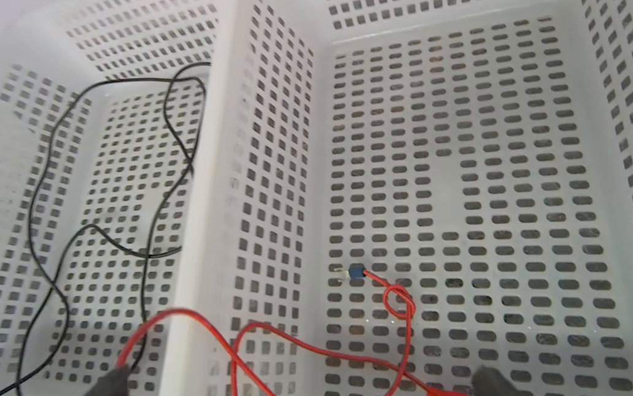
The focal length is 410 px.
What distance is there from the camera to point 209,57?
1.251 ft

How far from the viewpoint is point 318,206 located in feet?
1.034

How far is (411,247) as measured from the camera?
11.17 inches

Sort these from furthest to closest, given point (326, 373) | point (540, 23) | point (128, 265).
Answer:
point (128, 265)
point (540, 23)
point (326, 373)

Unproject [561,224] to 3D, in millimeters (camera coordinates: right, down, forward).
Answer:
(150, 14, 261)

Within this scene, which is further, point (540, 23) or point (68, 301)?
point (68, 301)

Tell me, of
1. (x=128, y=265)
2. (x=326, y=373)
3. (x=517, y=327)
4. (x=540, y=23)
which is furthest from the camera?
(x=128, y=265)

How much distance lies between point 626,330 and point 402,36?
0.776 feet

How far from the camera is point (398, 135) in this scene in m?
0.315

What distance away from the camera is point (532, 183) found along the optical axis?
272 millimetres

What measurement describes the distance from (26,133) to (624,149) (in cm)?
46.9

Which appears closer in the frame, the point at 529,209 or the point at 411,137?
the point at 529,209

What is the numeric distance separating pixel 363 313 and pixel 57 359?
26.2cm

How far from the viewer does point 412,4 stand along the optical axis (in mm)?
317

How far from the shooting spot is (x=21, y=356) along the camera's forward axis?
330 millimetres

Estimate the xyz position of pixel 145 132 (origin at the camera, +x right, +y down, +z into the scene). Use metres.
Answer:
(-0.169, -0.062, 0.396)

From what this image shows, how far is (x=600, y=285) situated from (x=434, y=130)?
5.25 inches

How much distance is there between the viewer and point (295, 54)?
31.8 cm

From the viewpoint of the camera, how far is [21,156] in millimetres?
365

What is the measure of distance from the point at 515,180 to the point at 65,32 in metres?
0.407

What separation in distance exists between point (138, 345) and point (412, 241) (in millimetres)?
223

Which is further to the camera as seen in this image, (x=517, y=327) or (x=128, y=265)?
(x=128, y=265)

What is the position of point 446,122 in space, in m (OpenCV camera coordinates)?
(0.095, -0.053, 0.301)
